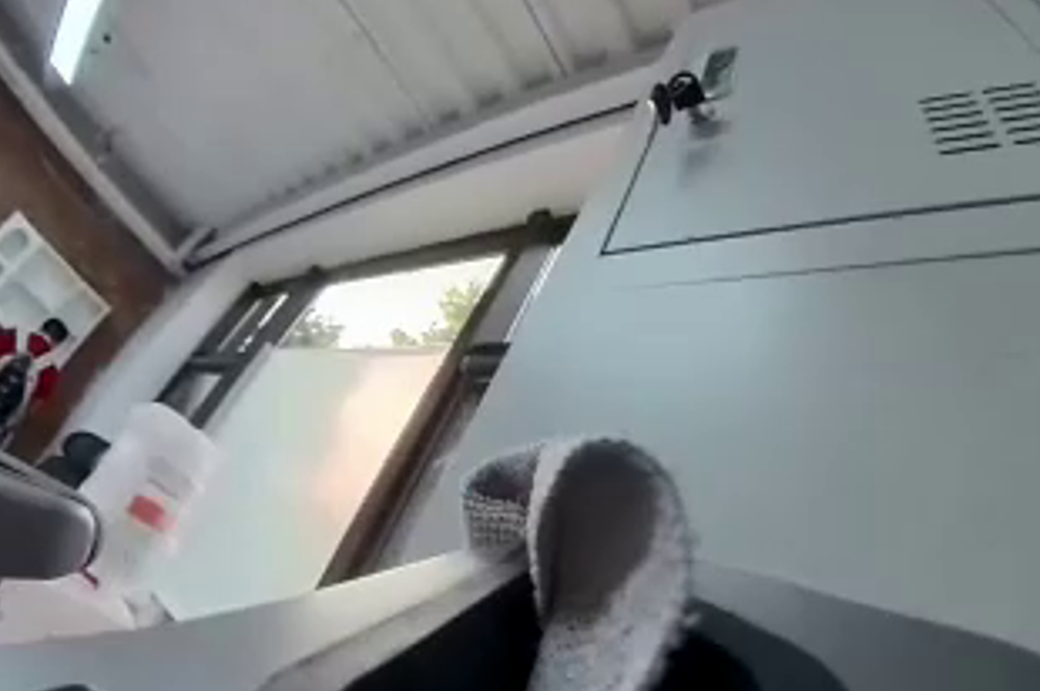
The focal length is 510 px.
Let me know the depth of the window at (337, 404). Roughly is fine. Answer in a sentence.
It's roughly 1811 mm from the lens.
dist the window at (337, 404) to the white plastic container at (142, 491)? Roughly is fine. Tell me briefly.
About 888 mm apart.
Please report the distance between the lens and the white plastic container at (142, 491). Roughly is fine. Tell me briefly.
930 mm or so.
